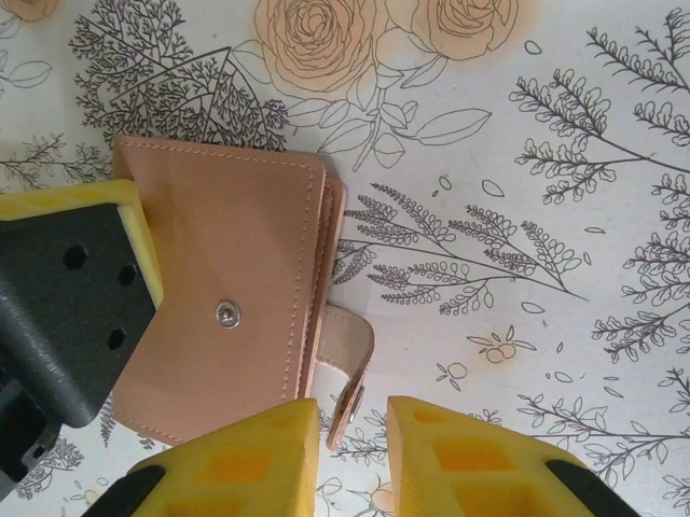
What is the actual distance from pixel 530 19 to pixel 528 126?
0.086ft

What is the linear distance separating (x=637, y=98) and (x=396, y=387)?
0.351 feet

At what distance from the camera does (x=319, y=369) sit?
0.479 ft

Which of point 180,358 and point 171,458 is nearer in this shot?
point 171,458

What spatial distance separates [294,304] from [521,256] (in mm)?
68

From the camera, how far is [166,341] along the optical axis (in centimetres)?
14.2

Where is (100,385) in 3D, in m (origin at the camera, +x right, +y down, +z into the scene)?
(-0.065, 0.034, 0.110)

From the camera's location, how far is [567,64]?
10.6 cm

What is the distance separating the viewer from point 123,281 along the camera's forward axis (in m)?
0.114

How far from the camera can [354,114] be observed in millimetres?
124

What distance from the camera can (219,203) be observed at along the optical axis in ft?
0.416

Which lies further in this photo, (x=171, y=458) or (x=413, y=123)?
(x=413, y=123)

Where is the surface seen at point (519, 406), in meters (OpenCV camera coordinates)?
(0.054, 0.047, 0.131)

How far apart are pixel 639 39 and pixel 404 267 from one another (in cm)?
8.3

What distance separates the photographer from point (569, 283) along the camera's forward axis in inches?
4.66

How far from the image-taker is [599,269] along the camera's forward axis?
11.6 cm

